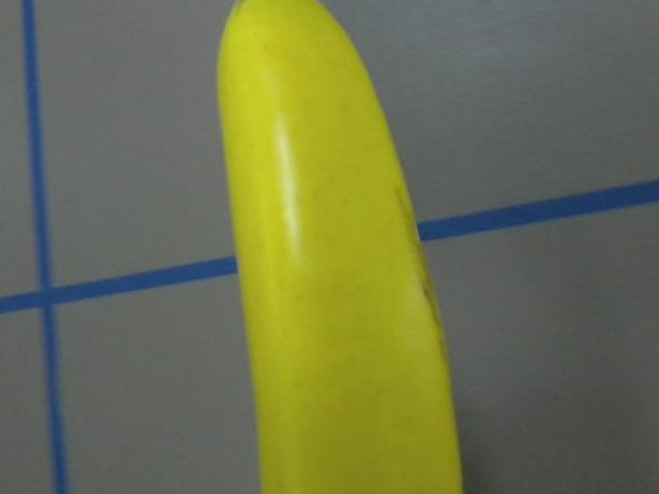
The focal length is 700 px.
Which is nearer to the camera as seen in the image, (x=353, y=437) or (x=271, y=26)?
(x=353, y=437)

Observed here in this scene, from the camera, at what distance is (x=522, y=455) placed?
348 mm

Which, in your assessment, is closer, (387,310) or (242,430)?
(387,310)

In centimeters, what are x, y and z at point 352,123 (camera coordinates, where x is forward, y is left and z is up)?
(14.2, -0.5, 2.5)

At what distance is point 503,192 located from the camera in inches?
14.26

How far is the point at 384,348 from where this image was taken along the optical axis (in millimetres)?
127

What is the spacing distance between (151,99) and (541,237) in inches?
9.58

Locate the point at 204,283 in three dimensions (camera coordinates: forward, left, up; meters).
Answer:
(0.404, 0.072, -0.021)

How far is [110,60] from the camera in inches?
17.27

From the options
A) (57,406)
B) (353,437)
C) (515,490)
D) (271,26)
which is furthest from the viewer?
(57,406)

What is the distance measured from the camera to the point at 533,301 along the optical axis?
1.159 ft

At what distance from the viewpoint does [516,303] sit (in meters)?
0.355

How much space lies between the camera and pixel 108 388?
414 mm

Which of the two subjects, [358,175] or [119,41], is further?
[119,41]

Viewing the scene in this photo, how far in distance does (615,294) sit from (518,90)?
0.370 feet

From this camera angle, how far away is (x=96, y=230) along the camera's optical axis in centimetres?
42.8

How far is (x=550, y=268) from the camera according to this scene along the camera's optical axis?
0.352 metres

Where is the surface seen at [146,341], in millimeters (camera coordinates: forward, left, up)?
(410, 107, -55)

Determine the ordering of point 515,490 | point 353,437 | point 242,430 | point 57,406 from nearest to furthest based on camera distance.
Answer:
point 353,437
point 515,490
point 242,430
point 57,406

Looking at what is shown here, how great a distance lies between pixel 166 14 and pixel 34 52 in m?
0.101

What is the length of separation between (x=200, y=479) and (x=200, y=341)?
75 mm

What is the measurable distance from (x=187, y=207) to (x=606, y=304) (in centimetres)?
23.2

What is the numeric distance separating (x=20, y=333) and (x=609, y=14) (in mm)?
386
